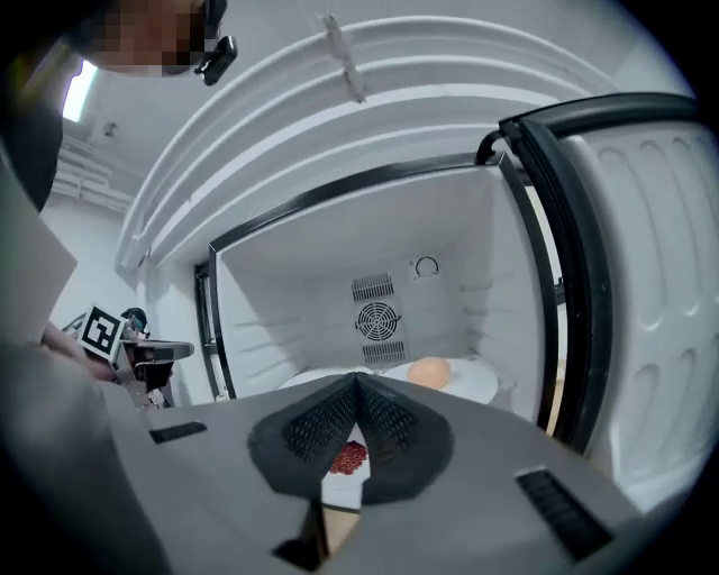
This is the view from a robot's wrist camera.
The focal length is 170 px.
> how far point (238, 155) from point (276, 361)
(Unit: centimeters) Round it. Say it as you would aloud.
one hundred eight centimetres
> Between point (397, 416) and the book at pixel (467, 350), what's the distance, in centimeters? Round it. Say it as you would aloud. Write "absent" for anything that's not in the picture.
absent
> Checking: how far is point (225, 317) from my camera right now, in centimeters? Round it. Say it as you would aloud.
twenty-one centimetres
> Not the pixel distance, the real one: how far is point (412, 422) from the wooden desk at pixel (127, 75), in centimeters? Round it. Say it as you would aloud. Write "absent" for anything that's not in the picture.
absent
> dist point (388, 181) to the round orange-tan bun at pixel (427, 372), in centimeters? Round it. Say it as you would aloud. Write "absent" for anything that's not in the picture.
twenty-two centimetres
